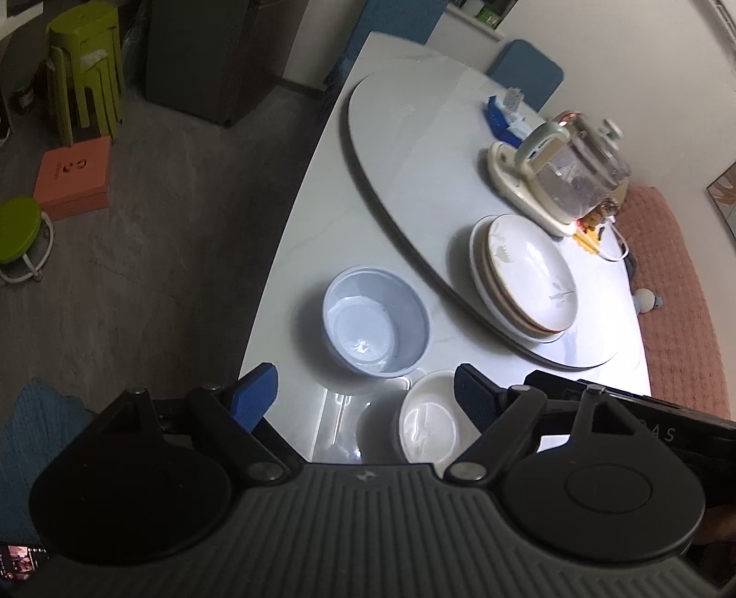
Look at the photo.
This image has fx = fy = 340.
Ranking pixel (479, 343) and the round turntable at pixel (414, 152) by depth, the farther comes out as the round turntable at pixel (414, 152).
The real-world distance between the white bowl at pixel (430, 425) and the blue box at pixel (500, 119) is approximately 70.8 cm.
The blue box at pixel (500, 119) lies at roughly 71.3 cm from the camera.
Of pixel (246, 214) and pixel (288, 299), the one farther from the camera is pixel (246, 214).
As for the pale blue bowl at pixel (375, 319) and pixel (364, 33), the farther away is pixel (364, 33).
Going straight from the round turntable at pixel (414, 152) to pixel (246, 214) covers 94.1 cm.
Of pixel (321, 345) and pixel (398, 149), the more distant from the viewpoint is pixel (398, 149).
